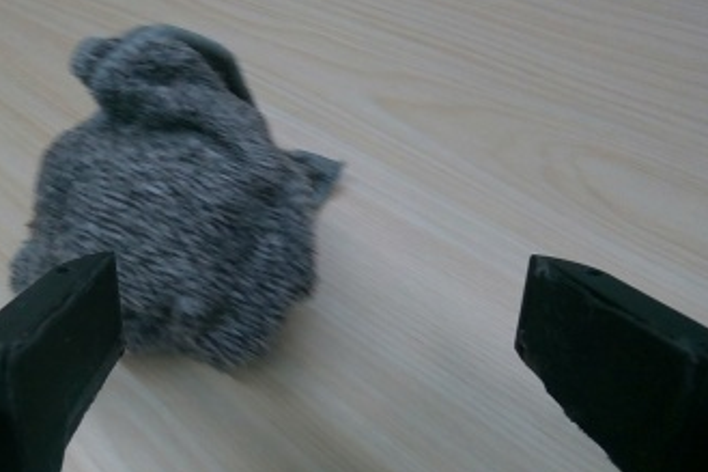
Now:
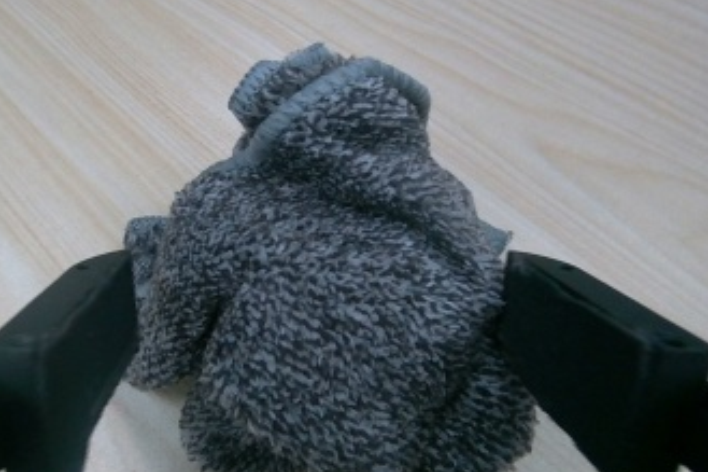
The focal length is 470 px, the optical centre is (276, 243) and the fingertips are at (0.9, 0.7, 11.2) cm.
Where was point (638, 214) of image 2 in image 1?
[455, 138]
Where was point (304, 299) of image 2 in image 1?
[115, 182]
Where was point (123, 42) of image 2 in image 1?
[40, 68]
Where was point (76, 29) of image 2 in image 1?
[1, 63]
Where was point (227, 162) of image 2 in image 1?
[87, 121]
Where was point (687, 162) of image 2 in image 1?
[495, 96]
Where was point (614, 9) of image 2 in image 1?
out of view
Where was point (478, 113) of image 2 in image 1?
[328, 81]
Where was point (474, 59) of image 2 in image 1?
[326, 43]
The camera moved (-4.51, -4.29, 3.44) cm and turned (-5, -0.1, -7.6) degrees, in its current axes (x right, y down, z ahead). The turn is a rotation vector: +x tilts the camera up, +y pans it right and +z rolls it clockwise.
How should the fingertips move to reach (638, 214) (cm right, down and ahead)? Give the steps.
Match in image 1: (455, 138)
Lens distortion: small
Corrected for the turn = (455, 138) rotated by (5, 0.1, 7.6) degrees = (475, 120)
Disparity in x = 475 - 638 = -163 px
Pixels from centre = 475 - 276 = 199 px
Depth = (focal length * move right - pixels from centre * move ahead) / disparity = (470 * (-4.51) - 199 * 3.44) / (-163) = (-2119.7 - 684.56) / (-163) = -2804.26 / (-163) = 17.2 cm
Right of the camera ≈ 13.4 cm
Down from the camera ≈ -1.1 cm
Offset = (right, down, depth) - fingertips = (13.4, -1.1, 17.2) - (0.9, 0.7, 11.2) = (12.5, -1.8, 6.0) cm
Between the fingers? no
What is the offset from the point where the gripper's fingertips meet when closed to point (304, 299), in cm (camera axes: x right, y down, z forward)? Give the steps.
Match in image 1: (115, 182)
Lens distortion: small
Corrected for the turn = (115, 182) rotated by (5, 0.1, 7.6) degrees = (126, 119)
Disparity in y = 119 - 299 = -180 px
Pixels from centre = 119 - 243 = -124 px
Depth = (focal length * move down - pixels from centre * move ahead) / disparity = (470 * (-4.29) - (-124) * 3.44) / (-180) = (-2016.3 - (-426.56)) / (-180) = -1589.74 / (-180) = 8.8 cm
Right of the camera = (x - centre x) * depth / focal length = (304 - 276) * 8.8 / 470 = 0.5 cm
Down from the camera = (y - centre y) * depth / focal length = (299 - 243) * 8.8 / 470 = 1.0 cm
Offset = (right, down, depth) - fingertips = (0.5, 1.0, 8.8) - (0.9, 0.7, 11.2) = (-0.4, 0.3, -2.4) cm
Between the fingers? yes
